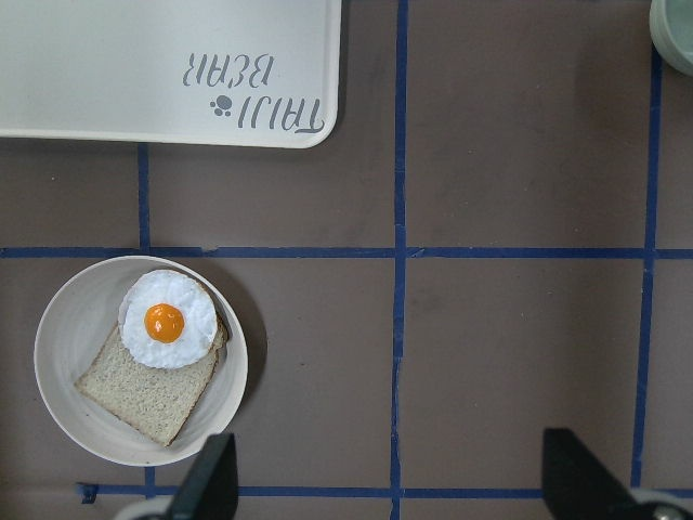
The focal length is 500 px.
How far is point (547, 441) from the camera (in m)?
0.14
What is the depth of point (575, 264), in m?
0.48
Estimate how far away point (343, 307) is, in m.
0.48
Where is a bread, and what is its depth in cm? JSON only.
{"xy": [155, 400], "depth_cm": 47.3}
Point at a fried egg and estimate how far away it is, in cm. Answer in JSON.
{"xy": [167, 314], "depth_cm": 45.4}
